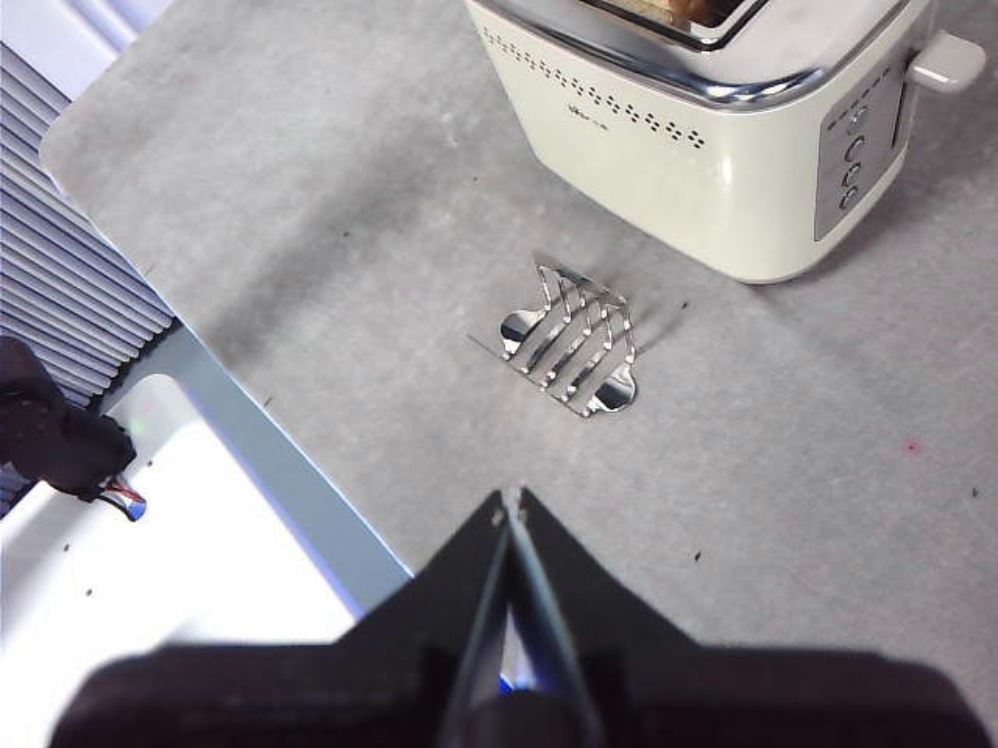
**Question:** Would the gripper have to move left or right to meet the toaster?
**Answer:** right

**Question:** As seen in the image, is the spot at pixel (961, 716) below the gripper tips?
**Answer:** yes

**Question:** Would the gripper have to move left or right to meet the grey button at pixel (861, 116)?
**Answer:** right

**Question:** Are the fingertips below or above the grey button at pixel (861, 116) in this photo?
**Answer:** below

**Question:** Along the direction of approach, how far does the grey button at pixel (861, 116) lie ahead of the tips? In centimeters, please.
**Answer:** 25.5 cm

